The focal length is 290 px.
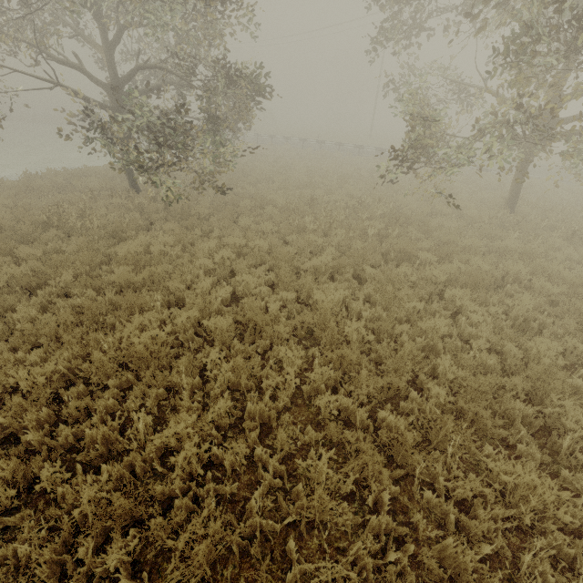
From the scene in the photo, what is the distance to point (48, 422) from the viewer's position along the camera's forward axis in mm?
4129

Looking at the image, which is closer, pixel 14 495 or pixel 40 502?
pixel 14 495

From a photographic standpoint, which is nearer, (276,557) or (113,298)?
(276,557)

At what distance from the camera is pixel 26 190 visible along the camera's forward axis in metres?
12.8

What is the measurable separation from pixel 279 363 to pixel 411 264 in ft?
16.5

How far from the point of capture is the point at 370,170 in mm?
19859

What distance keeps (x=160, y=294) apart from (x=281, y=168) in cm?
1398

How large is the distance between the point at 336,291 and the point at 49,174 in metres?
17.8

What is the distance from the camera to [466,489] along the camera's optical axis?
3.28 meters

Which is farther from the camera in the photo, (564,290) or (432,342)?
(564,290)

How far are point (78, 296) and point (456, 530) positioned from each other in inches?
313

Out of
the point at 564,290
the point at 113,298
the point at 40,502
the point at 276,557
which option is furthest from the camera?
the point at 564,290

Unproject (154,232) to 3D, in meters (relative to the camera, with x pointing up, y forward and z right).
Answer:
(1.90, 9.42, -4.43)

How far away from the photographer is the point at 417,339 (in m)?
5.53

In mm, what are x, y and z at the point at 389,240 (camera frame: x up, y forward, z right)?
(1596, 9203, 3092)

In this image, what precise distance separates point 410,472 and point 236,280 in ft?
17.3

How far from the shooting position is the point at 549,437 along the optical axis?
13.4 ft

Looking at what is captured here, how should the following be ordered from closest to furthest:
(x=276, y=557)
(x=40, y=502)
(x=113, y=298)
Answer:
(x=276, y=557) < (x=40, y=502) < (x=113, y=298)

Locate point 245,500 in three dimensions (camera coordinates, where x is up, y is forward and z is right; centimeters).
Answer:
(-248, 346, -55)

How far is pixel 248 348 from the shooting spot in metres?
5.30

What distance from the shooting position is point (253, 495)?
3.51 m

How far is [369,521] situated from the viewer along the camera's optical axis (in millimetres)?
3326

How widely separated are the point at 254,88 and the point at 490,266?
9.79 meters
